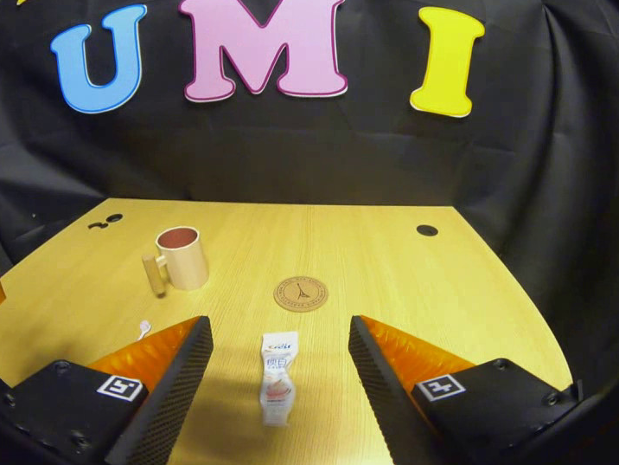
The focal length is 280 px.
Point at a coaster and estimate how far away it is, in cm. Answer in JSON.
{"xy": [299, 293], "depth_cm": 42.3}
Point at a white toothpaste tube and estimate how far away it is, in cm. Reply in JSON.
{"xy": [280, 384], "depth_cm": 18.9}
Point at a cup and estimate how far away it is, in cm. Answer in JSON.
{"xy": [195, 271], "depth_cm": 42.8}
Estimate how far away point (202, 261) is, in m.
0.441
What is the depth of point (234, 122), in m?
0.618
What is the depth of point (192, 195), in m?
0.767
